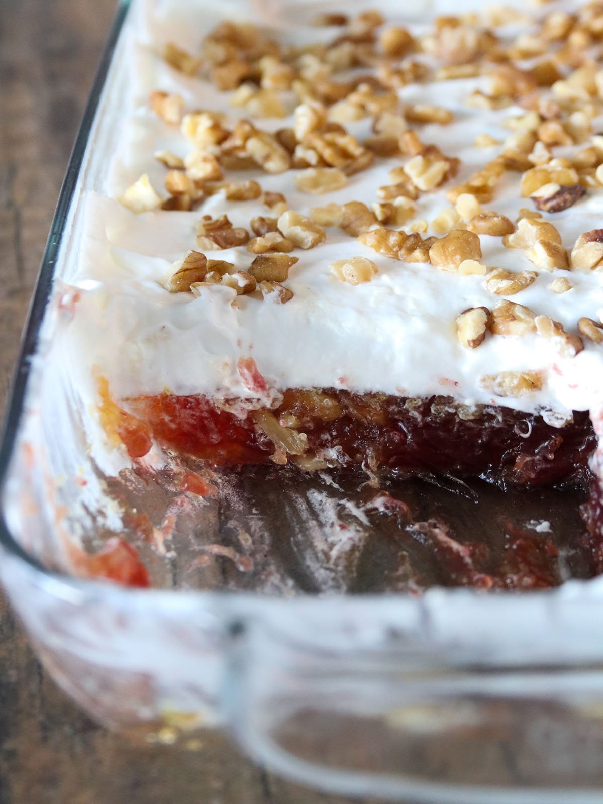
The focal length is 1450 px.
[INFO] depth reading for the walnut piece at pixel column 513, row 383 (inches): 10.9
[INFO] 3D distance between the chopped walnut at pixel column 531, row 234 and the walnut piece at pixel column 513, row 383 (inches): 1.3
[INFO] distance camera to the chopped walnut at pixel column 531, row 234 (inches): 11.5
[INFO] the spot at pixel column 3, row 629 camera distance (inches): 10.8
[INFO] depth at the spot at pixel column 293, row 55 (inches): 14.5
